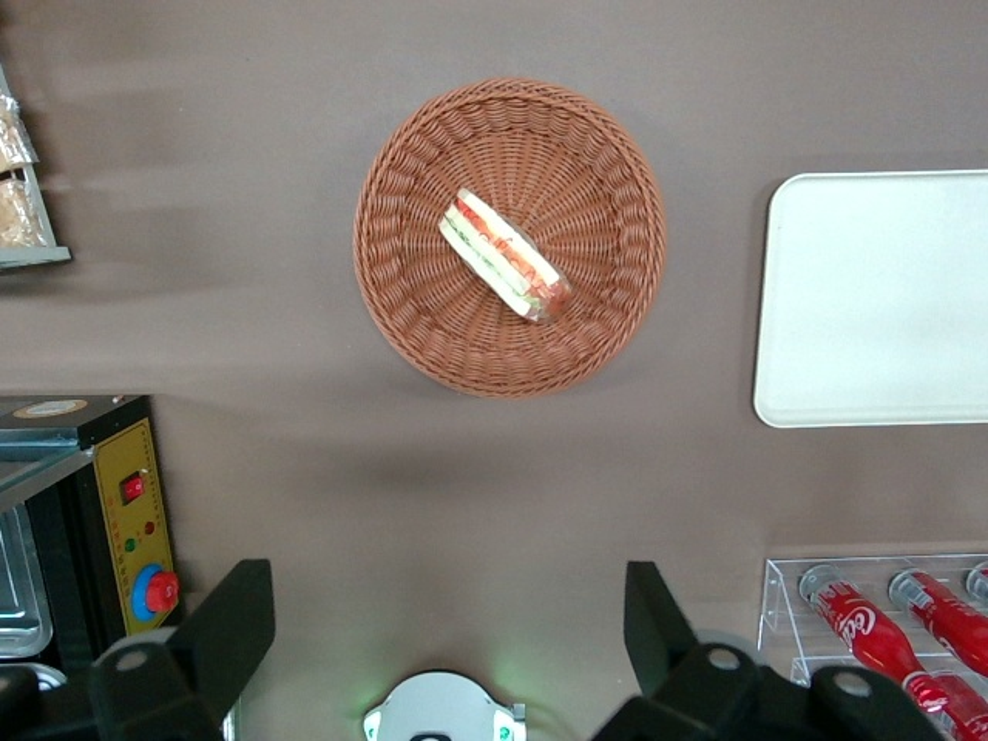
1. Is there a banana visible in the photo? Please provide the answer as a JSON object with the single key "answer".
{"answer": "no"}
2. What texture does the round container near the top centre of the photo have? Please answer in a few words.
A woven wicker texture
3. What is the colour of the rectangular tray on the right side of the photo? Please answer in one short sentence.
The rectangular tray is white.
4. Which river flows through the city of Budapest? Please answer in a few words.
The Danube
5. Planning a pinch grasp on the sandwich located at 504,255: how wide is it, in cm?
5.2 centimeters
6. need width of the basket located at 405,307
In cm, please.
29.3 centimeters
